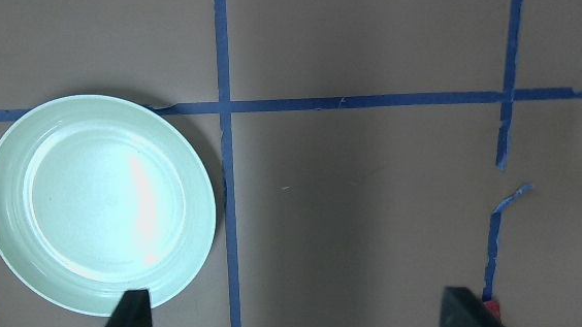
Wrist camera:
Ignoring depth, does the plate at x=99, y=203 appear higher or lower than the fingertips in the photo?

Higher.

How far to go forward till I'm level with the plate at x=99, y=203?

10.4 in.

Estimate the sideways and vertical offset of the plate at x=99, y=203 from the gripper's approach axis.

Left 6.3 in, down 1.4 in.

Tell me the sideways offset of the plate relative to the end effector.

Left 6.3 in.

